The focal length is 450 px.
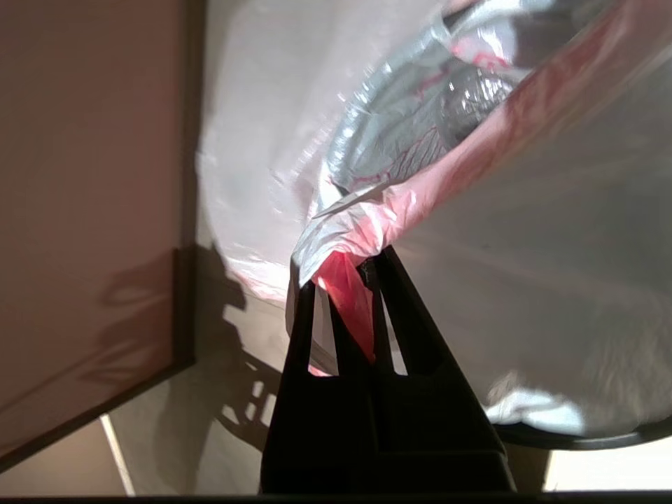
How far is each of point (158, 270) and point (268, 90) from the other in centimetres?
44.4

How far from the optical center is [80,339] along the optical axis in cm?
65.1

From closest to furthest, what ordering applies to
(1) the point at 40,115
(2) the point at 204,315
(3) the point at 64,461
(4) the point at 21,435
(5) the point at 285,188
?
(5) the point at 285,188, (1) the point at 40,115, (4) the point at 21,435, (2) the point at 204,315, (3) the point at 64,461

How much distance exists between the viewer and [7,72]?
1.561 feet

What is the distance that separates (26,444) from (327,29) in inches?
26.40

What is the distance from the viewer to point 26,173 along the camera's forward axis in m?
0.521

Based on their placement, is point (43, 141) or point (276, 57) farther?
point (43, 141)

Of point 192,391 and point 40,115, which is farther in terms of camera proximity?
point 192,391

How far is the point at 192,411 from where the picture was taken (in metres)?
0.890

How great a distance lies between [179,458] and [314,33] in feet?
2.920

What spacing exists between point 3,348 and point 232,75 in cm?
45.3

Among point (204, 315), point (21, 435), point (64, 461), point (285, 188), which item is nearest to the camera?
point (285, 188)

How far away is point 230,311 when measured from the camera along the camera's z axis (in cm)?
80.4

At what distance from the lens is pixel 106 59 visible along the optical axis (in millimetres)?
573

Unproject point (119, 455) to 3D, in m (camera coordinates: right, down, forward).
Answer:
(-0.536, 0.503, 1.077)

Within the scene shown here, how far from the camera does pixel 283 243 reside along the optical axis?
1.442 feet

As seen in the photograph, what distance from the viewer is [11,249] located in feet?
1.736

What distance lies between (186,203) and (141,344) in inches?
10.06

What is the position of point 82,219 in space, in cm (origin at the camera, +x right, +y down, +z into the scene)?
(-35.0, -4.5, 60.2)

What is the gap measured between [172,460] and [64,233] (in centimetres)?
60.8

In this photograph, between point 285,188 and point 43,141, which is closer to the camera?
point 285,188

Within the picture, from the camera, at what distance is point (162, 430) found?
3.138 ft

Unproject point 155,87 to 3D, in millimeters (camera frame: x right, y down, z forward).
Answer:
(-268, -242, 650)
